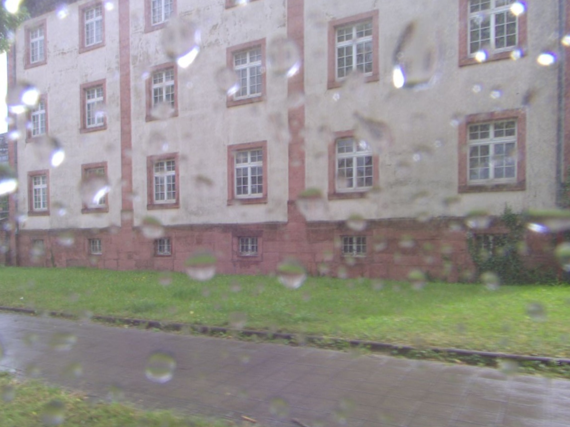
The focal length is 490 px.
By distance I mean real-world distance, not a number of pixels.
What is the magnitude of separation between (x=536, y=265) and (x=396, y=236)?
3558 millimetres

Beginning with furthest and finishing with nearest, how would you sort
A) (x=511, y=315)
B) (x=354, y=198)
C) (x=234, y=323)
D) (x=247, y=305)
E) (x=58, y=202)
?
1. (x=58, y=202)
2. (x=354, y=198)
3. (x=247, y=305)
4. (x=511, y=315)
5. (x=234, y=323)

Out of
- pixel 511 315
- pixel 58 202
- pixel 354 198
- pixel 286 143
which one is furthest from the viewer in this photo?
pixel 58 202

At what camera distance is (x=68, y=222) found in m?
21.0

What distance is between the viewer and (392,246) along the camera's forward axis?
14.7 meters

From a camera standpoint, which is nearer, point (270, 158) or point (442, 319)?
point (442, 319)

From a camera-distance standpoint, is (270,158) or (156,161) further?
(156,161)

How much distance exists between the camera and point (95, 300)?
9.23m

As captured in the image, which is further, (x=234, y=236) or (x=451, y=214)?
(x=234, y=236)

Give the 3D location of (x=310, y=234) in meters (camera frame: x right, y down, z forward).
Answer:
(0.77, 0.66, 15.81)

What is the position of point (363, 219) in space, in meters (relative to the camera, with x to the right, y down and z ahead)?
(2.33, 0.19, 15.13)

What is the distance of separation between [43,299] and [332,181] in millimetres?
9223

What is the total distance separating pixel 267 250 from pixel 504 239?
6.98 metres

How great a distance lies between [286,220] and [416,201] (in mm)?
4143

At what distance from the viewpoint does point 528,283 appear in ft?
43.0

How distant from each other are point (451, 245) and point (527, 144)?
10.0ft

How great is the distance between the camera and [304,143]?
16060 millimetres

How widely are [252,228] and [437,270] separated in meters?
6.05

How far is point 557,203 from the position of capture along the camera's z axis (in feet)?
42.6

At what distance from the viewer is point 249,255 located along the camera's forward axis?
1698 centimetres

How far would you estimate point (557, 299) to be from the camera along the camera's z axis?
9.17 metres

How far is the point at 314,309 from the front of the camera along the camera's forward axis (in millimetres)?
8098

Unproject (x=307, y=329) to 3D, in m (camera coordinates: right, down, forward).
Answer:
(0.28, 1.46, 6.41)
